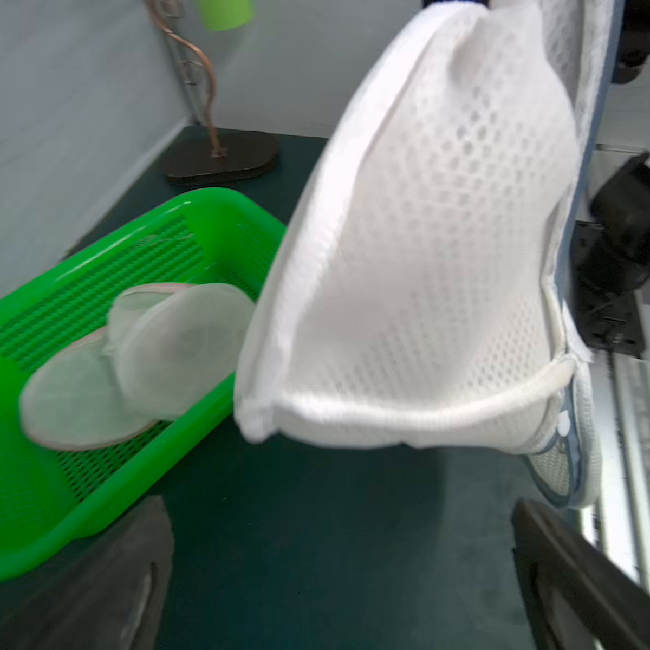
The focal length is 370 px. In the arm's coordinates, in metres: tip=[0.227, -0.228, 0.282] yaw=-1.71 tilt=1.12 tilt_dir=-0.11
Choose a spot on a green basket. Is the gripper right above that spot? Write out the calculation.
Green basket: at (11, 497)
Where the gripper would land: (363, 582)
Offset right in the picture ≈ -0.306 m
Offset up in the picture ≈ 0.057 m
Picture right, in the arm's axes = (cos(yaw), sin(yaw)) = (cos(-1.71), sin(-1.71)) = (-0.139, -0.990)
Picture up, in the arm's axes = (-sin(yaw), cos(yaw)) = (0.990, -0.139)
Move = offset right × picture right + offset up × picture up = -0.306 × (-0.139, -0.990) + 0.057 × (0.990, -0.139) = (0.099, 0.295) m
Target = tip + move = (0.227, -0.228) + (0.099, 0.295) = (0.326, 0.067) m
Length of the move = √(0.099² + 0.295²) = 0.311 m
Lined up (within 0.02 m)? 0.311 ≥ 0.02, so no
